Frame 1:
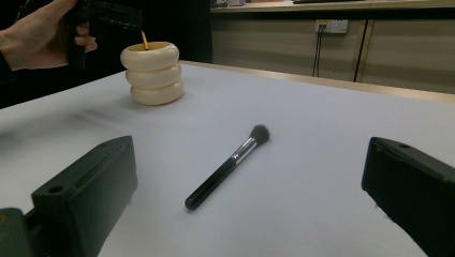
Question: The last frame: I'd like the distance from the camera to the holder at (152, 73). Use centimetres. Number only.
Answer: 40

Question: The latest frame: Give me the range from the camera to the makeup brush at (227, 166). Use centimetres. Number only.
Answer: 26

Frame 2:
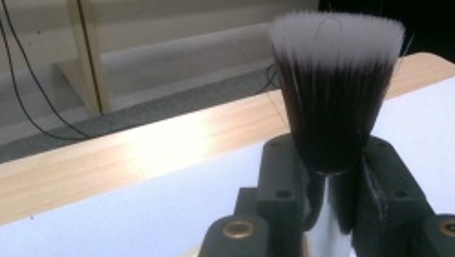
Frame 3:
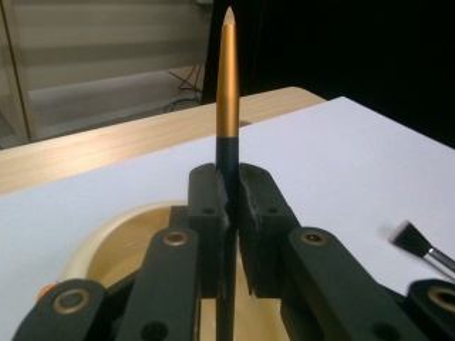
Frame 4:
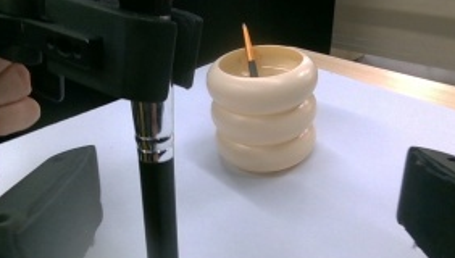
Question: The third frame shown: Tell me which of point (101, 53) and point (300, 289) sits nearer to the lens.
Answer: point (300, 289)

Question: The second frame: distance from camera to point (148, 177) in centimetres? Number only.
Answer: 37

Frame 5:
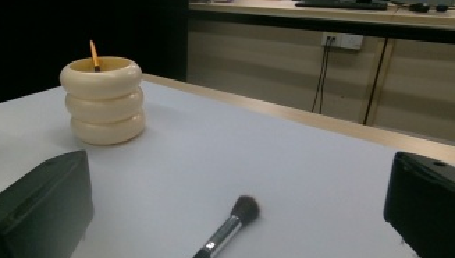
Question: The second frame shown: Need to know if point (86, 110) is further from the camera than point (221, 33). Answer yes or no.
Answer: no

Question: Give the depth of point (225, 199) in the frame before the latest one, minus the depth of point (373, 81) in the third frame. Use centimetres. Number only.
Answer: -74

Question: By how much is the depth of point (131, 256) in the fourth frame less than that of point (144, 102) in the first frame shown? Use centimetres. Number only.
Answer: 15

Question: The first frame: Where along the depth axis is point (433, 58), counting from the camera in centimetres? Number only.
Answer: 121

